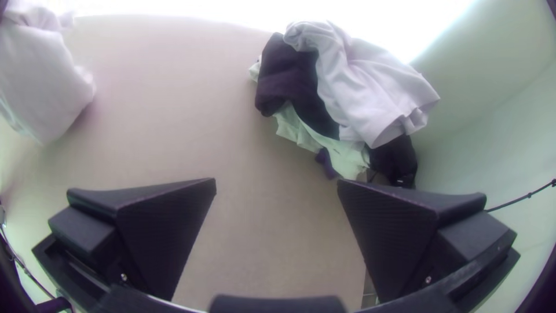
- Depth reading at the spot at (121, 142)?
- Approximately 10.4 in.
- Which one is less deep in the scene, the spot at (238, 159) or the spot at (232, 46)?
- The spot at (238, 159).
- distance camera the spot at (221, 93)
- Approximately 14.2 in.
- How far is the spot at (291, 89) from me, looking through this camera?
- Approximately 11.3 in.
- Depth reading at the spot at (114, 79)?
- Approximately 11.7 in.
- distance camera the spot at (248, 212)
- Approximately 11.4 in.
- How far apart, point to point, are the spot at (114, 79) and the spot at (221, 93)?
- Approximately 9.6 in.
